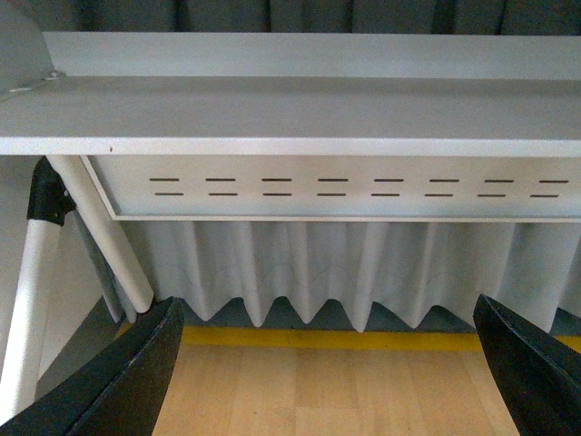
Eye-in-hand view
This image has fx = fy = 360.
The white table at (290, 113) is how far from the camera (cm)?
about 43.1 centimetres

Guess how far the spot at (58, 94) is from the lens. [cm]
about 46.8 centimetres

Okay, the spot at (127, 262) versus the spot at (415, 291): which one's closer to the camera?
the spot at (127, 262)

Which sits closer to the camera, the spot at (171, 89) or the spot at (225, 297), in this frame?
the spot at (171, 89)

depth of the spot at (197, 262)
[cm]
about 69.3 centimetres

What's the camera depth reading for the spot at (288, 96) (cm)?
about 46.3 centimetres

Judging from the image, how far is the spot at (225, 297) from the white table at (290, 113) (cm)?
about 48.0 centimetres

